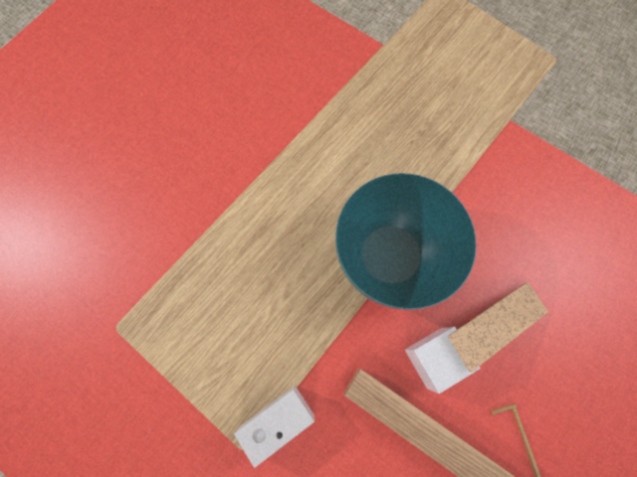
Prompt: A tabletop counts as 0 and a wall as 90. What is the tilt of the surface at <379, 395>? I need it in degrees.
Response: 0

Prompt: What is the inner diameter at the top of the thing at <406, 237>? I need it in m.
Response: 0.146

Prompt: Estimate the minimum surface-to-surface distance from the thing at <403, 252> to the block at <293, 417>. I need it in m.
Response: 0.122

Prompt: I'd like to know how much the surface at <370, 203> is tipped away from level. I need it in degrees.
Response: 62

